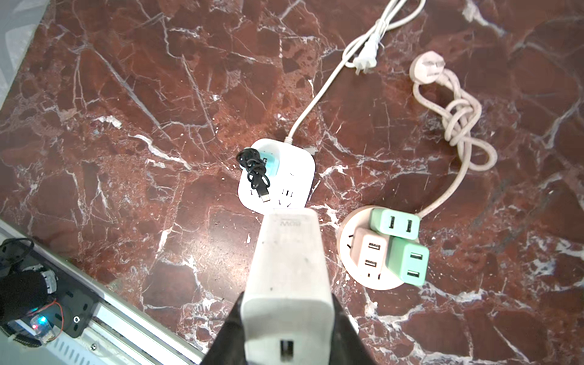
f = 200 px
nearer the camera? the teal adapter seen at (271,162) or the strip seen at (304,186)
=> teal adapter
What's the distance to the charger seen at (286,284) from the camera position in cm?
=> 7.0
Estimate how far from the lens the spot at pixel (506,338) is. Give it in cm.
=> 27.5
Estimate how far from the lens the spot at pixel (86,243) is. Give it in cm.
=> 35.0
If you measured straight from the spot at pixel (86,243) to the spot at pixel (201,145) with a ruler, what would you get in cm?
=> 25.4
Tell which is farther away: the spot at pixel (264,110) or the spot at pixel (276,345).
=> spot at pixel (264,110)
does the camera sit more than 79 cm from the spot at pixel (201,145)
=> No.
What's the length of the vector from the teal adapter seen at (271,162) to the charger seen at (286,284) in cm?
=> 18.4
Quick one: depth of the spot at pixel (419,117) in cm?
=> 29.8
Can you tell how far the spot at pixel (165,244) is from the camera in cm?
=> 33.3
